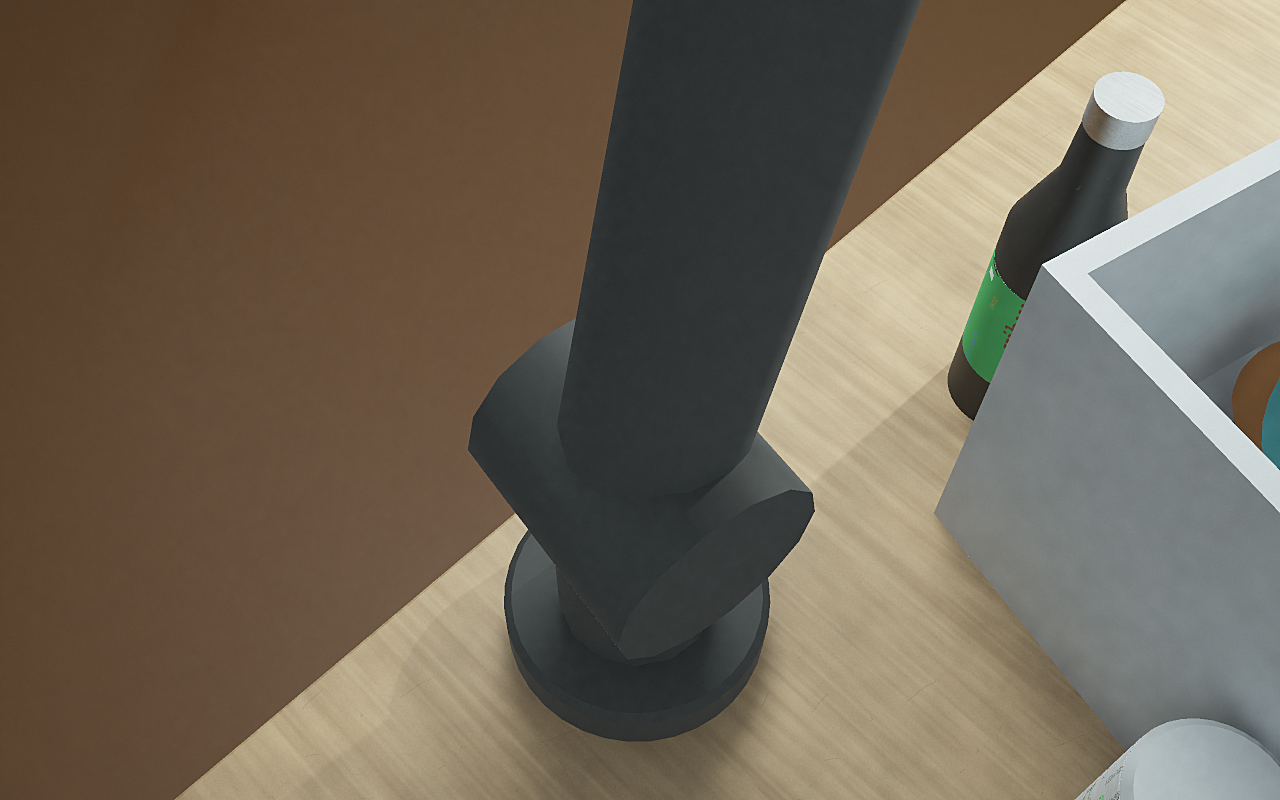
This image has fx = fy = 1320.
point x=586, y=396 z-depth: 47.8 centimeters
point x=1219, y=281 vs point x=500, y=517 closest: point x=1219, y=281
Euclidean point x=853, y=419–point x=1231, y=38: 42.5 centimeters
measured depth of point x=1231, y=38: 91.7 centimeters
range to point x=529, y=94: 203.6 centimeters
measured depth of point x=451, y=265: 185.9 centimeters
